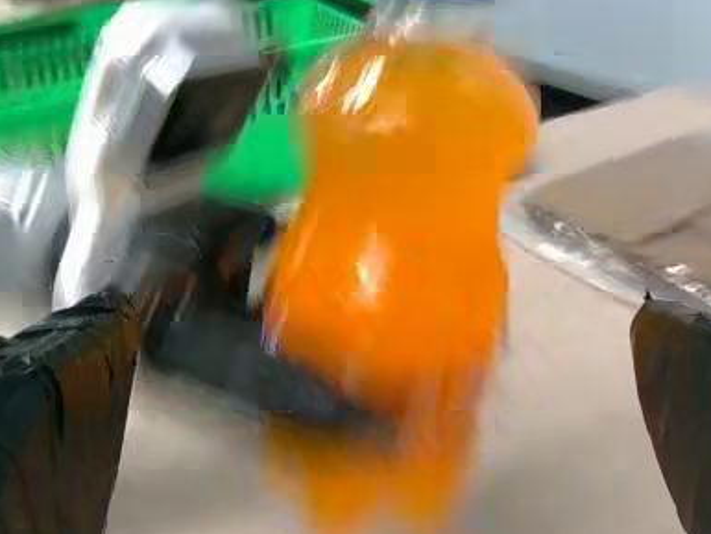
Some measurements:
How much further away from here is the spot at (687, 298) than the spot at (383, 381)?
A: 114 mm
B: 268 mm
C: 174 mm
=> B
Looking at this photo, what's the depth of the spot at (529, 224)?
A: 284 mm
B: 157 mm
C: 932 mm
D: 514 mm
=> D
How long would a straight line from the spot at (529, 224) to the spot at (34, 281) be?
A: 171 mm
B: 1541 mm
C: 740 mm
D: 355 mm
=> D
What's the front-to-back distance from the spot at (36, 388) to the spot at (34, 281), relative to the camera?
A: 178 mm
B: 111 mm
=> A
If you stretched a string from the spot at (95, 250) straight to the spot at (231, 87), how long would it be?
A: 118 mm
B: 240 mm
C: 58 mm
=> C
